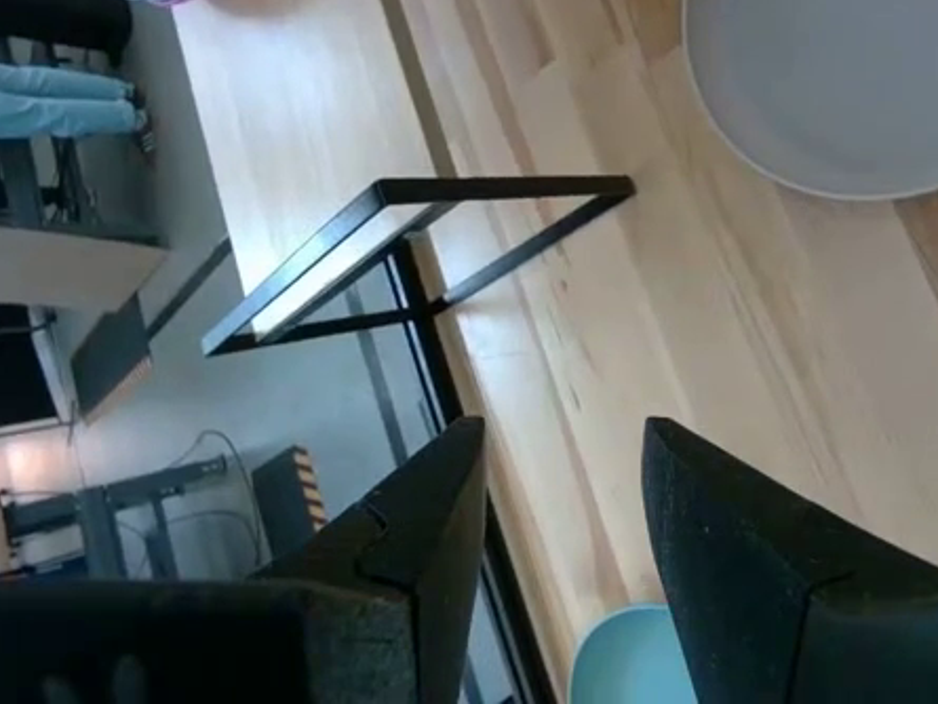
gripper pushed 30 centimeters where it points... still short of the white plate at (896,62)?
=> nope
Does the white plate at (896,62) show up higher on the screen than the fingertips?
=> yep
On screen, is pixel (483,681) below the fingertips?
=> yep
